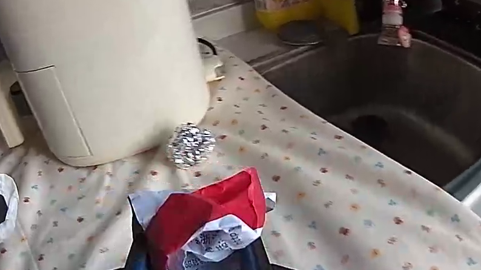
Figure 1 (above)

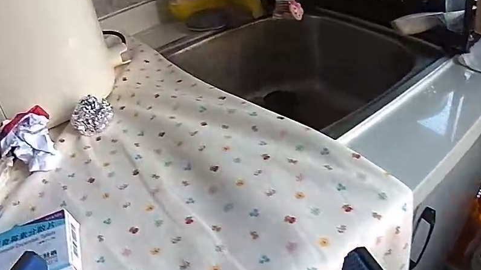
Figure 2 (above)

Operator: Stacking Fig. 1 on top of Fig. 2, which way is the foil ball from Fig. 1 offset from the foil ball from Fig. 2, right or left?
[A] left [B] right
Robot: [B]
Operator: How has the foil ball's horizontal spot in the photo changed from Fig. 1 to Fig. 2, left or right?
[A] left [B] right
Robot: [A]
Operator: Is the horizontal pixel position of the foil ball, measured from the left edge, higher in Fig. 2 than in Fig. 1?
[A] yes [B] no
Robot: [B]
